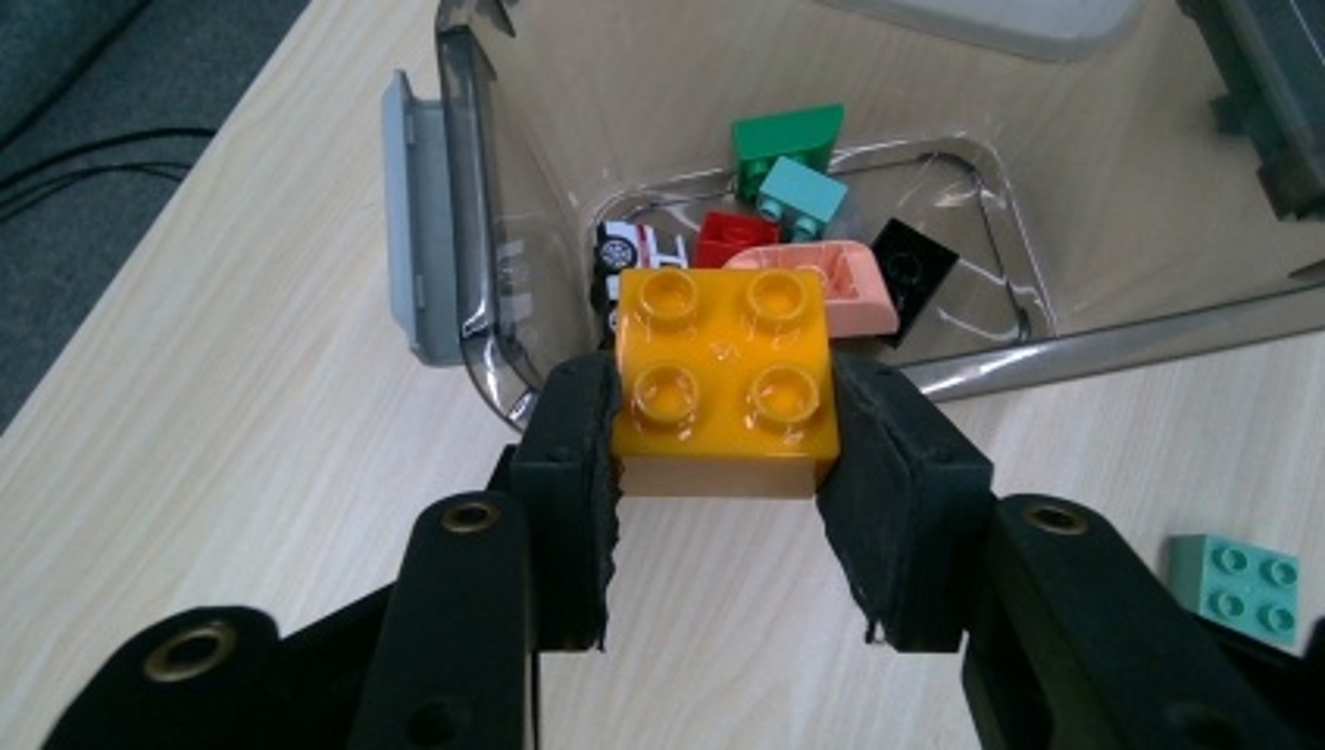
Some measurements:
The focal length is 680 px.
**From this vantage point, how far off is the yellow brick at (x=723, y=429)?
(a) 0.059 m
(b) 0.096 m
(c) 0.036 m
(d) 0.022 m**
b

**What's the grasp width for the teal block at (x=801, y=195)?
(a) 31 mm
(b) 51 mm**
a

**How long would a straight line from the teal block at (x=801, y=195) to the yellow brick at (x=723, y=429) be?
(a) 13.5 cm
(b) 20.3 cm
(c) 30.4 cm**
b

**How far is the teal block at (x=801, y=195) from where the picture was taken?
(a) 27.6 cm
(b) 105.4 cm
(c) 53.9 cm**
a

